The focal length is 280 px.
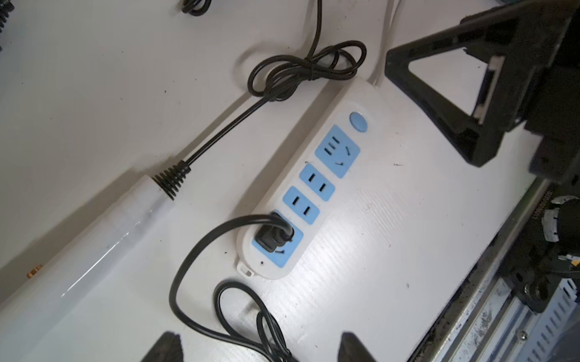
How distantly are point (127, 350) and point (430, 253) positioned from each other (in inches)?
11.90

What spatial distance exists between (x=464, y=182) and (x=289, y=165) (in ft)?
0.702

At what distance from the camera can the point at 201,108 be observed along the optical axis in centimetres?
24.0

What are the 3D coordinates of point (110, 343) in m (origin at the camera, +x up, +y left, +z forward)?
(-0.119, 0.141, 0.202)

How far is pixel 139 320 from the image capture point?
0.211 meters

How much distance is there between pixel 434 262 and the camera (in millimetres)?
317

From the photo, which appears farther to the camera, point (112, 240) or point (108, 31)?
point (108, 31)

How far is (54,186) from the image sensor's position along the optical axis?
0.643ft

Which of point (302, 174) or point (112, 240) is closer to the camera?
point (112, 240)

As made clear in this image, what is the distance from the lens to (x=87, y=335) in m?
0.197

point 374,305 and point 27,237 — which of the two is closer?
point 27,237

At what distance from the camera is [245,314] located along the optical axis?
0.241 metres

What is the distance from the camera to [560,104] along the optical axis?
13.5 centimetres

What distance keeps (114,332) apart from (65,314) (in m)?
0.043

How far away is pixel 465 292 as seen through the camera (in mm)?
330

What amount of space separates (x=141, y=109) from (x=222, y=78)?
74 mm

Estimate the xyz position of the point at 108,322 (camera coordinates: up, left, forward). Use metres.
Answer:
(-0.104, 0.143, 0.203)

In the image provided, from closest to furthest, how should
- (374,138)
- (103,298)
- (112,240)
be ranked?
1. (112,240)
2. (103,298)
3. (374,138)

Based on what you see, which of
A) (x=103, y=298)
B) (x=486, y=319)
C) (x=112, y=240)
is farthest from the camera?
(x=486, y=319)

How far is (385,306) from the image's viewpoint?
29.2cm

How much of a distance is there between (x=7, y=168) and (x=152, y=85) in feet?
0.399

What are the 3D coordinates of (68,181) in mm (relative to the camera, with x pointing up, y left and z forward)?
(-1, 172, 200)

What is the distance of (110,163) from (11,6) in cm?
12.4
